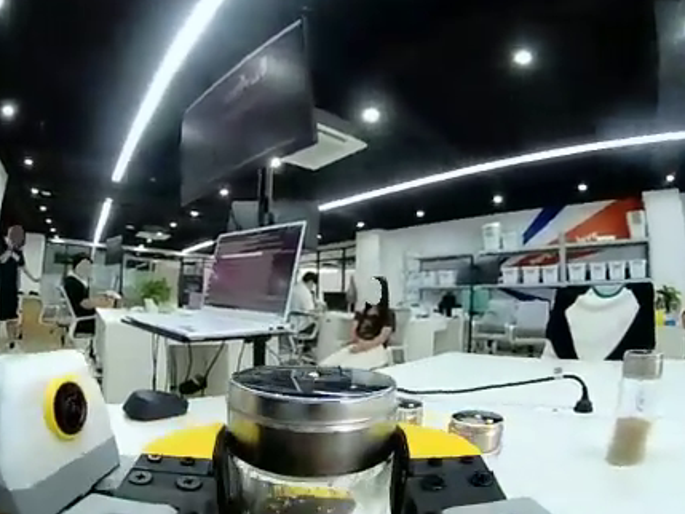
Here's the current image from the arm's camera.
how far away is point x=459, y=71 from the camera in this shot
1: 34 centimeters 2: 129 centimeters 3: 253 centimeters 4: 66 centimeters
3
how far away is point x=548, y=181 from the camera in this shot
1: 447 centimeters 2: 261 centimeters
1
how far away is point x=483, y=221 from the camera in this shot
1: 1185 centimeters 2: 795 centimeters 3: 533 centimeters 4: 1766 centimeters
3
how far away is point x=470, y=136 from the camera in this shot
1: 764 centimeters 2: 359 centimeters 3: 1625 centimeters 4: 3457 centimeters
2
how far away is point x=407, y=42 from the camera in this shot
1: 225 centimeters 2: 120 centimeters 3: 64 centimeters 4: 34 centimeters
1
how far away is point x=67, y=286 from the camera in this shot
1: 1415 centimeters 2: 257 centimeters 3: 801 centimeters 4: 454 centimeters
2
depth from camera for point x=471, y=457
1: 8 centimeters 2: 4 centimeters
1
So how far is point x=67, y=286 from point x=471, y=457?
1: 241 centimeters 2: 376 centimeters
2
